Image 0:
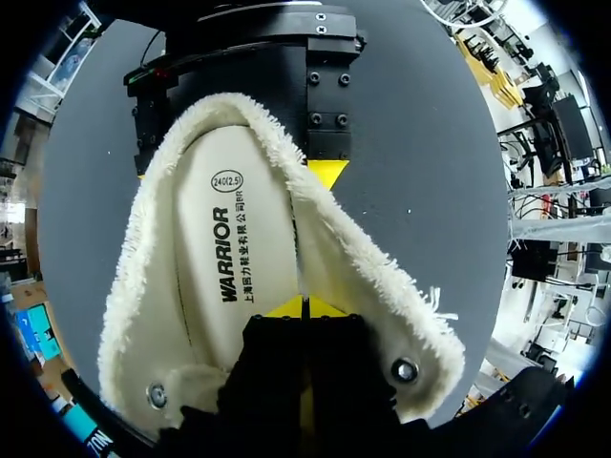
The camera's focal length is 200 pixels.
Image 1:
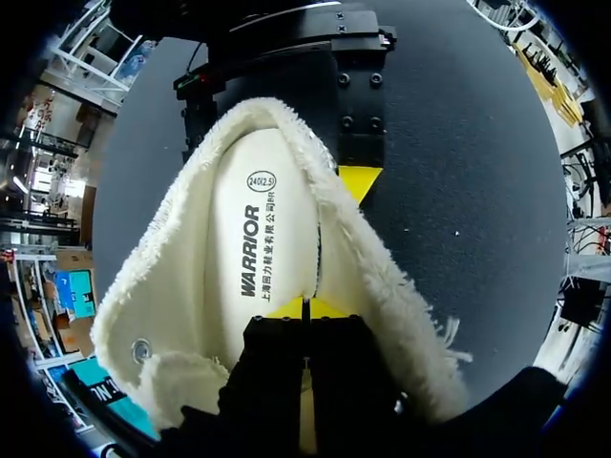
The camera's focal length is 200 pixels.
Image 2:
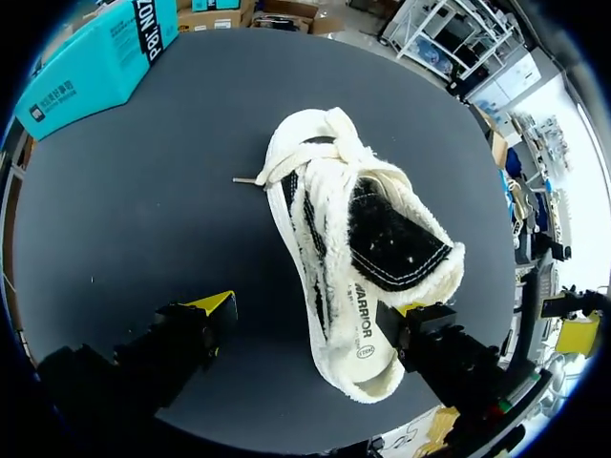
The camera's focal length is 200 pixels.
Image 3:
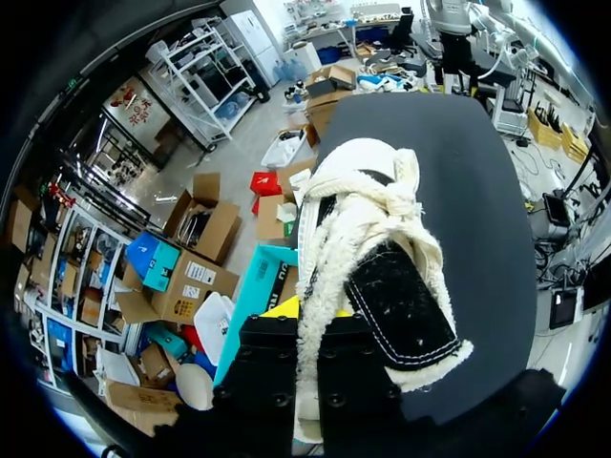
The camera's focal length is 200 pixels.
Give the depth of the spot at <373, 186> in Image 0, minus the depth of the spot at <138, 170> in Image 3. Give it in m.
-2.741
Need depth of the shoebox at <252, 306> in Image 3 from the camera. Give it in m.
0.383
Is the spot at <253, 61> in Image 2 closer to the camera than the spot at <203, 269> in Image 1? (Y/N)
N
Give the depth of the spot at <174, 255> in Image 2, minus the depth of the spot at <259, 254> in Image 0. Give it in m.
0.049
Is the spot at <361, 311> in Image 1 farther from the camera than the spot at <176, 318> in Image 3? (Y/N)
N
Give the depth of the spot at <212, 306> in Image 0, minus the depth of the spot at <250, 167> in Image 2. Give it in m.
-0.090
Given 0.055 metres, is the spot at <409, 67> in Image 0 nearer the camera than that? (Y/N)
N
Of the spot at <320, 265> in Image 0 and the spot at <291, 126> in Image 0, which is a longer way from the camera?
spot at <291, 126> in Image 0
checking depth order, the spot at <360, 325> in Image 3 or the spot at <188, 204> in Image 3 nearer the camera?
spot at <360, 325> in Image 3
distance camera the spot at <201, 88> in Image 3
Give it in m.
2.046
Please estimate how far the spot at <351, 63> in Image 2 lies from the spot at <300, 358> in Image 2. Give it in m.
0.438
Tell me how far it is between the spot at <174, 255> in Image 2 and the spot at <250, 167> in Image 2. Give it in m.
0.107
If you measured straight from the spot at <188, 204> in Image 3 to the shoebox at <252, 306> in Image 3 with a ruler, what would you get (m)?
1.676
